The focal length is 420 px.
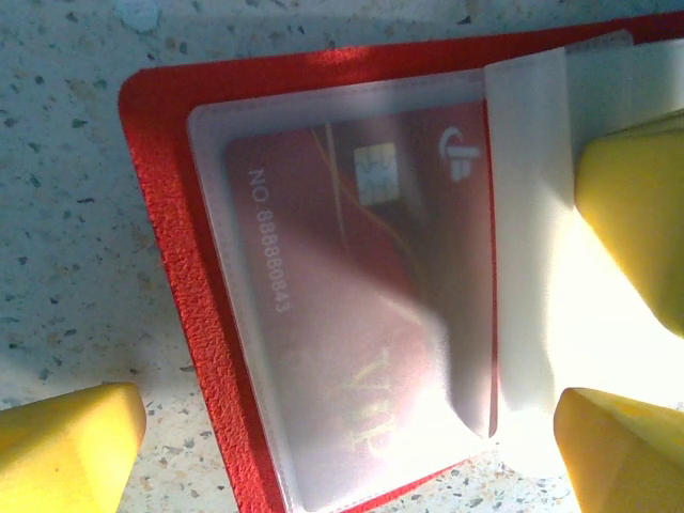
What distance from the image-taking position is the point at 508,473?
12.8cm

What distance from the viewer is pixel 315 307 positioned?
8.3 centimetres

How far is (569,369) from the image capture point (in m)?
0.102

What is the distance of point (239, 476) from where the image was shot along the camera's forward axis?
0.301 feet

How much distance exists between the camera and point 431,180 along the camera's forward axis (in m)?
0.083

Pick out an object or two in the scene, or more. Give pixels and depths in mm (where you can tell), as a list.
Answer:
- open card holder (165, 246): 71 mm
- clear pocket (214, 139)
- red card (353, 321): 87 mm

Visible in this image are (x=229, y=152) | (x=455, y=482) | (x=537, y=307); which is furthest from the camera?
(x=455, y=482)

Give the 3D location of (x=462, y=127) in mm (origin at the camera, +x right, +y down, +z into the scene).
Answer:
(24, -26, 83)

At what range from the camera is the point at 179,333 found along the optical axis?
9.7 cm

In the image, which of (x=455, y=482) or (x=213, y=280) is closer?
(x=213, y=280)

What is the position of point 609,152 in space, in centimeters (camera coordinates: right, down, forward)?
(5.0, -1.9, 7.7)

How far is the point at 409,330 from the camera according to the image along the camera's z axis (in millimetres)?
92

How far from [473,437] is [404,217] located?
2.64 inches

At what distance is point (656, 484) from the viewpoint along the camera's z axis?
65 millimetres

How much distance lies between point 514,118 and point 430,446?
81 millimetres

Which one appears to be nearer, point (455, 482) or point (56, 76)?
point (56, 76)

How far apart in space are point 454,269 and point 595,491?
5.1 cm

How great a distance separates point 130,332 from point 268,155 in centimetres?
5.5
